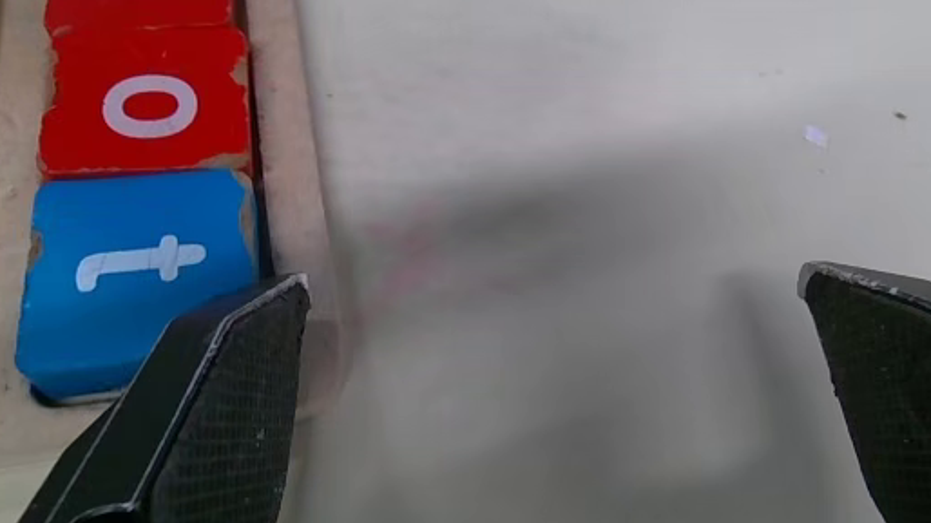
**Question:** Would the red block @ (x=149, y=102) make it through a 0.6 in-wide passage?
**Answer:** No

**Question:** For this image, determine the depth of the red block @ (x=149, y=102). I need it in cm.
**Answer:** 11.1 cm or so.

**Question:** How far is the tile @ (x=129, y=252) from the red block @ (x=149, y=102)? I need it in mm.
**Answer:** Roughly 28 mm.

